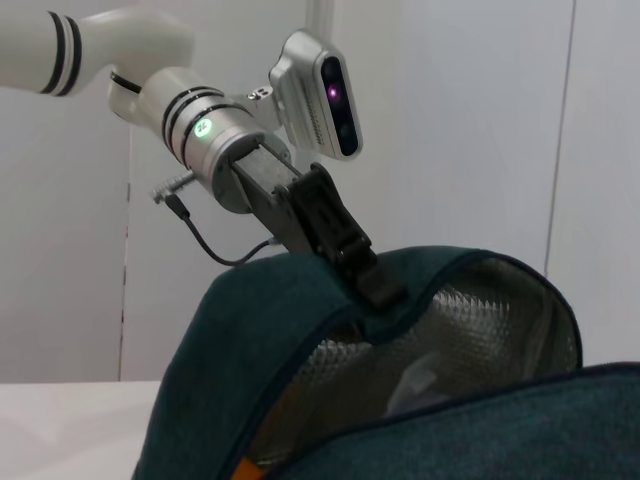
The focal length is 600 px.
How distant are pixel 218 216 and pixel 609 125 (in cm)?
107.5

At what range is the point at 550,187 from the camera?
63.9cm

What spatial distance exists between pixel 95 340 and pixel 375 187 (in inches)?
34.83

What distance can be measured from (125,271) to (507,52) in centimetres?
108.9

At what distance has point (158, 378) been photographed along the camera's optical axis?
1.553m

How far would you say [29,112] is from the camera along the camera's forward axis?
1369 millimetres

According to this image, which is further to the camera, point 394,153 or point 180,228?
point 180,228

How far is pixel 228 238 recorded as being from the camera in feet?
4.981

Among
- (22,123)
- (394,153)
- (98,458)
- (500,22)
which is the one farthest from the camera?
(22,123)

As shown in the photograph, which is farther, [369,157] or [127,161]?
[127,161]

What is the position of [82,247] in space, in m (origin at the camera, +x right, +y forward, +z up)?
(-0.583, 1.455, -0.014)

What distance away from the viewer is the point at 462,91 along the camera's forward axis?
2.578ft

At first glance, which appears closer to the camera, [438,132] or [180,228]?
[438,132]

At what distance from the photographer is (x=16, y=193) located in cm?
139.4

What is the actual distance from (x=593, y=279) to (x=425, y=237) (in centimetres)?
29.5

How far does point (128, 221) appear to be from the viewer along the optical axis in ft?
4.794

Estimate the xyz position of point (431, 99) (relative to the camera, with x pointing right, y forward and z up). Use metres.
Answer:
(0.147, 0.853, 0.200)

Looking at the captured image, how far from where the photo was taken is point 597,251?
1.911 ft

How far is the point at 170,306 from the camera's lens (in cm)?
153.2

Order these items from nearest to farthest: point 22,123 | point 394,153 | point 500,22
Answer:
1. point 500,22
2. point 394,153
3. point 22,123

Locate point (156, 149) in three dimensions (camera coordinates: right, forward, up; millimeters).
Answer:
(-405, 1445, 220)

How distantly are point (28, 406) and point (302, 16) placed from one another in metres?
1.068

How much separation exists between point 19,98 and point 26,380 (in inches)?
26.06
